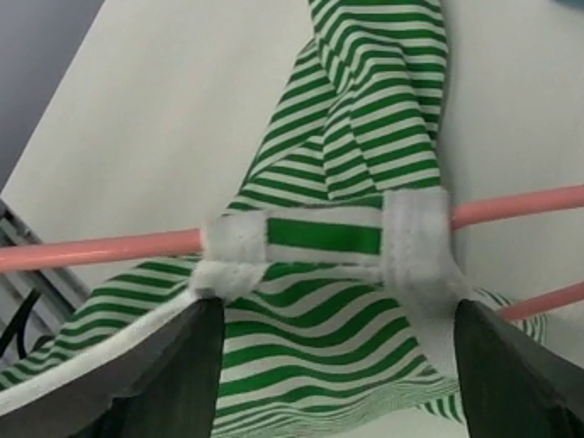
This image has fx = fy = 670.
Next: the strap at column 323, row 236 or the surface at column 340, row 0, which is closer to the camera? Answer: Going with the strap at column 323, row 236.
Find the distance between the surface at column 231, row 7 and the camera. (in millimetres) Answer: That's 527 mm.
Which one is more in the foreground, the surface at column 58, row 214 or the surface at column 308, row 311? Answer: Looks like the surface at column 308, row 311.
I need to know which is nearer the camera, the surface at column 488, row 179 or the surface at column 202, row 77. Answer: That would be the surface at column 488, row 179.
